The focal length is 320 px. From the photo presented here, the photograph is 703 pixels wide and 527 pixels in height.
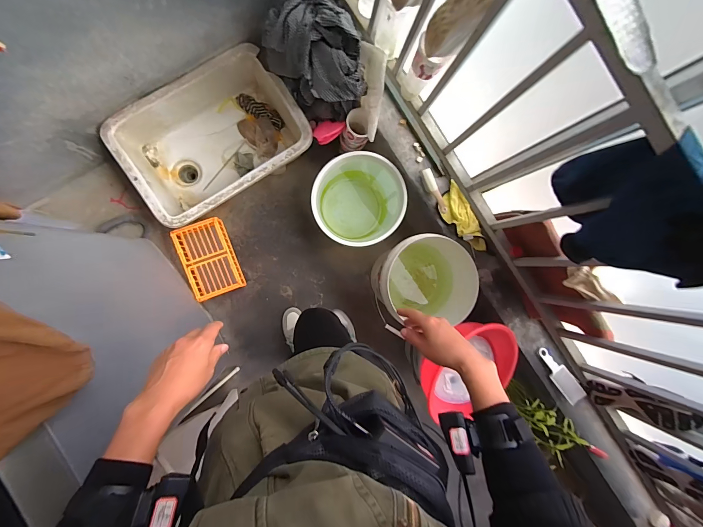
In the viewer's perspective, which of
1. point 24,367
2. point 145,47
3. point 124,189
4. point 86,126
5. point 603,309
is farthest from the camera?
point 124,189

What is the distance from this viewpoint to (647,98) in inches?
17.29

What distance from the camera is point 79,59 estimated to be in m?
0.789

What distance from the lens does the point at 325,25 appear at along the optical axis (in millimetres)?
816

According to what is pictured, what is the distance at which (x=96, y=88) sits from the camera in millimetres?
882

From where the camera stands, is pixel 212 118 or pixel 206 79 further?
pixel 212 118

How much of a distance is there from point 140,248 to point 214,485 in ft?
2.818

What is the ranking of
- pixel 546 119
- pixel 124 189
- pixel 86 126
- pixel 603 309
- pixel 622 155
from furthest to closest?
pixel 124 189, pixel 86 126, pixel 603 309, pixel 546 119, pixel 622 155

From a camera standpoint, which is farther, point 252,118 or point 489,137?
point 252,118

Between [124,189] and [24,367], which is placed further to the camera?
[124,189]

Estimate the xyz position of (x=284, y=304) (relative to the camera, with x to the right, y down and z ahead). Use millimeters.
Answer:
(-265, 161, 1253)

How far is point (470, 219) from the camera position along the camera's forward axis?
1.033 metres

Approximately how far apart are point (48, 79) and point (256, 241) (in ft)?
2.275

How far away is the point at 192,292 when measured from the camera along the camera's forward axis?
3.577 feet

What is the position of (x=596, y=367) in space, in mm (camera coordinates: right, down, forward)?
(753, 320, 972)

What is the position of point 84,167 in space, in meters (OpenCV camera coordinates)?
(-0.941, -0.338, 1.113)

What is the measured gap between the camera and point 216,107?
115.5 centimetres

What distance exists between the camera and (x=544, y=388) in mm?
1107

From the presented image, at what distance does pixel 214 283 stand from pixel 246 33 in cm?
82.2

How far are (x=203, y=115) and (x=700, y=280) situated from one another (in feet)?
4.575

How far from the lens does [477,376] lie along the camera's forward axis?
413 millimetres

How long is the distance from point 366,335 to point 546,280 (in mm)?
669

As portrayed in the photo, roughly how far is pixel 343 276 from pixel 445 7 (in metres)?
0.893
